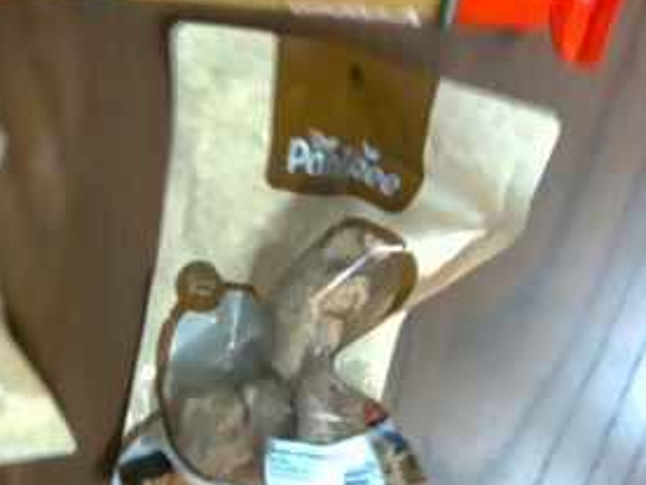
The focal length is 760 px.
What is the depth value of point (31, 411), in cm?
Depth: 31.9 cm.
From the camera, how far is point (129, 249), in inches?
Roughly 13.6 in.
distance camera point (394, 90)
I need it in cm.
The camera is 29.4 cm from point (394, 90).
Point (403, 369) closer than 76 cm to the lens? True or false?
true
